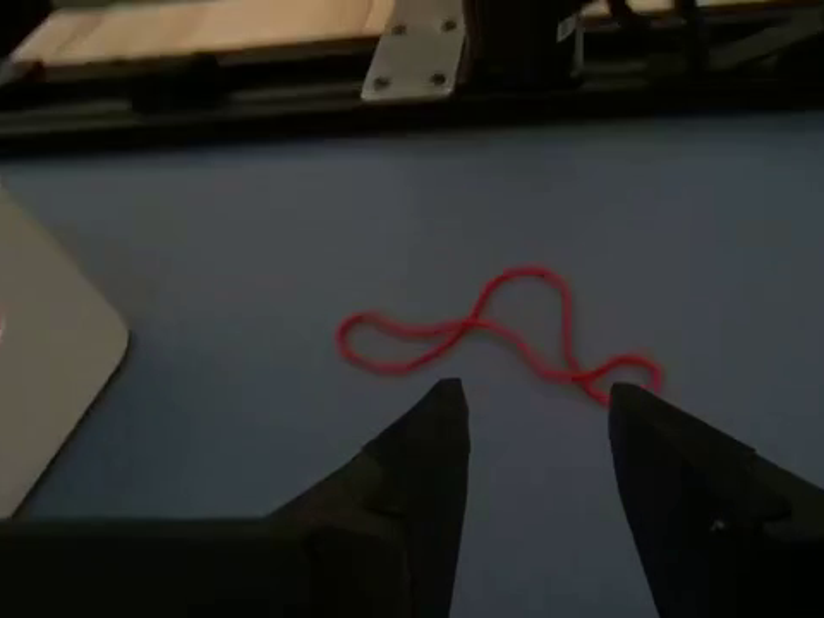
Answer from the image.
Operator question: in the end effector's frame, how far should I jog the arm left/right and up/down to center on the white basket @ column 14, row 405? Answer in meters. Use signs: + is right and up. [-0.177, -0.040]
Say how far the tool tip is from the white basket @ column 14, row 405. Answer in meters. 0.195
